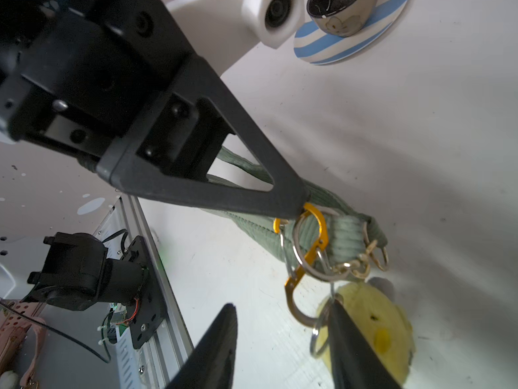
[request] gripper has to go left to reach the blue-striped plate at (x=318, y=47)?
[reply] No.
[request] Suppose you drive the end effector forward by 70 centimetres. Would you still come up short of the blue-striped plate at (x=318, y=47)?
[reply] No.
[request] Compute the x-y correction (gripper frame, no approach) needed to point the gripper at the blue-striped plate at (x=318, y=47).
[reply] 6.3 centimetres to the right, then 11.8 centimetres up.
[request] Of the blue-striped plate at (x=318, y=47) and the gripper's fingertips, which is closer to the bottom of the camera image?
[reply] The gripper's fingertips.
